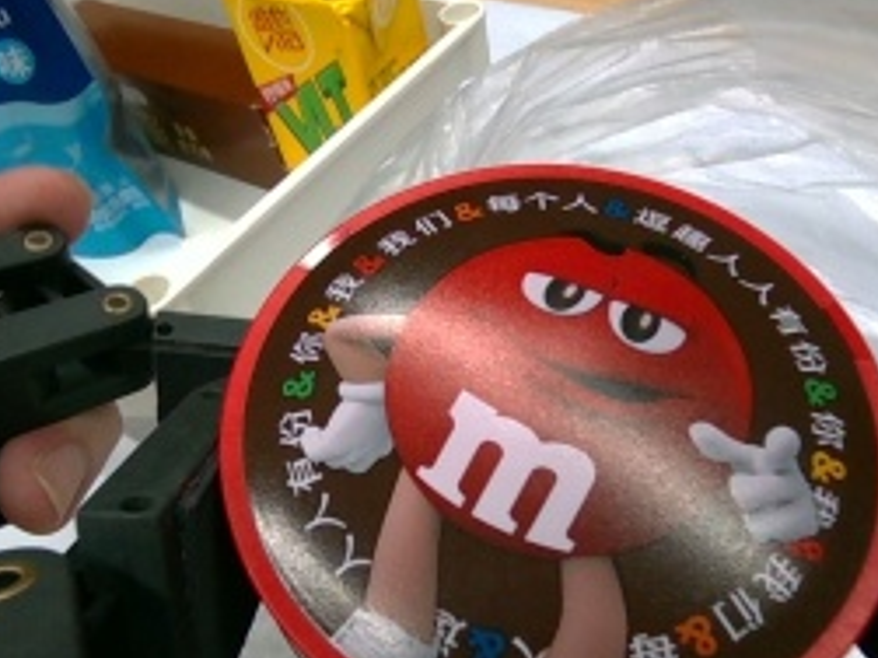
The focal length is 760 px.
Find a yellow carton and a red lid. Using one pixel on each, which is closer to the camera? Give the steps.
Yellow carton: at (330, 33), depth ≈ 27.2 cm
Red lid: at (564, 474), depth ≈ 5.9 cm
Compare the depths: 5.9 < 27.2
Closer to the camera: red lid
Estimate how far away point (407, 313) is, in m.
0.067
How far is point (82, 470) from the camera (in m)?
0.133
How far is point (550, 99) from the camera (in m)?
0.216
